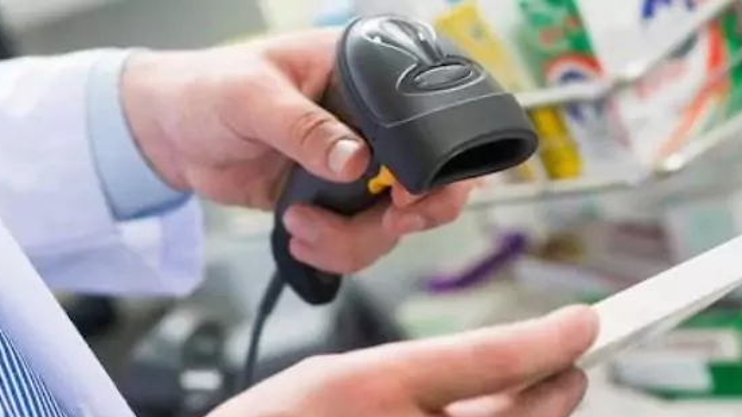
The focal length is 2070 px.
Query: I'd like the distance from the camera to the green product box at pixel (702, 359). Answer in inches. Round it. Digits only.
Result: 53
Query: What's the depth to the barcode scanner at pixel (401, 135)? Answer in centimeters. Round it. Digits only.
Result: 90
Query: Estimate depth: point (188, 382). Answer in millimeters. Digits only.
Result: 1668
